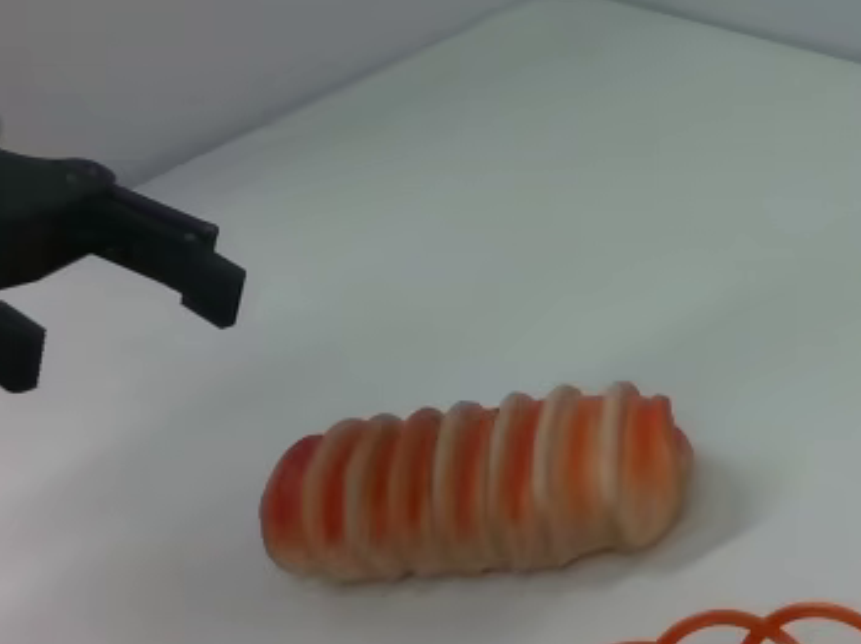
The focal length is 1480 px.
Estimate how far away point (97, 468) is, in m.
0.619
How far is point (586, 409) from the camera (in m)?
0.465
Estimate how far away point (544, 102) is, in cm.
82.7
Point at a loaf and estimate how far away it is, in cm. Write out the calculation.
Pixel: (478, 483)
Edge pixels: (262, 523), (693, 457)
Span in the image = sqrt((693 - 262)^2 + (523 - 457)^2) = 436 px
Physical span: about 14.3 cm
Depth = focal length * physical span / span in the image = 1480 * 14.3 / 436 = 48.5 cm
